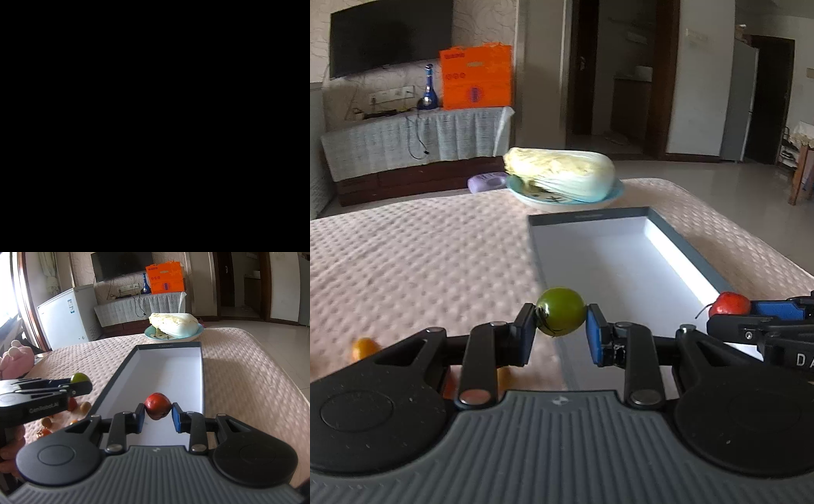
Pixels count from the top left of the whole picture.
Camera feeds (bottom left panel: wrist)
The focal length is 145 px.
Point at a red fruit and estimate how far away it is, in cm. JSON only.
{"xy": [157, 408], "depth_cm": 13.7}
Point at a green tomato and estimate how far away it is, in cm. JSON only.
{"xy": [78, 377], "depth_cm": 19.3}
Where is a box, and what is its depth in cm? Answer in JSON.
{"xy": [166, 368], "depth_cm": 34.6}
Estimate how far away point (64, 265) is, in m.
1.610
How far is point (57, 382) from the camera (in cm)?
17.8
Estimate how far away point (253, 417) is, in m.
0.192
